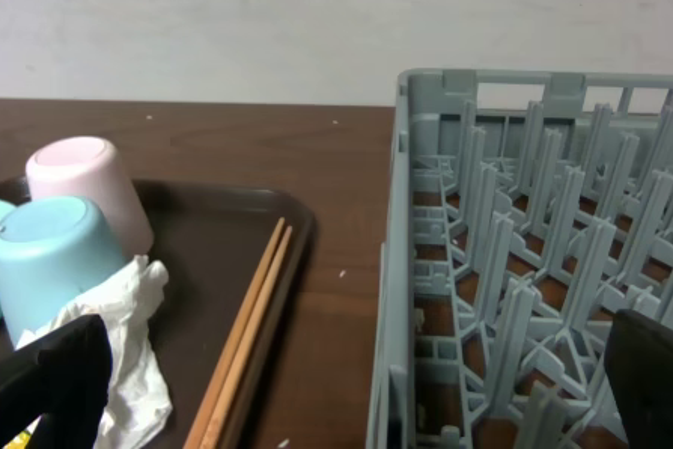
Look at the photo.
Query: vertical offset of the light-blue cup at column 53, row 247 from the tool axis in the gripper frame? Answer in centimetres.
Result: 6.3 centimetres down
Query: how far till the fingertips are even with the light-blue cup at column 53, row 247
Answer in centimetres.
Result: 13.5 centimetres
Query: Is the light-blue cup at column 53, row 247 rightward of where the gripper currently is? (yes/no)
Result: no
